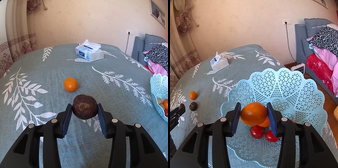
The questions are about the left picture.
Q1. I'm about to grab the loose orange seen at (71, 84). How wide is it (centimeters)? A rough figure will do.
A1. Maybe 4 cm.

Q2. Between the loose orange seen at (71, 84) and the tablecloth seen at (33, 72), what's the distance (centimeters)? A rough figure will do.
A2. About 21 cm apart.

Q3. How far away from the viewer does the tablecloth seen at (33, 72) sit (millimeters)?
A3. 287 mm from the camera.

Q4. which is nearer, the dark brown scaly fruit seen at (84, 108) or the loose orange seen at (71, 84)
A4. The dark brown scaly fruit is closer.

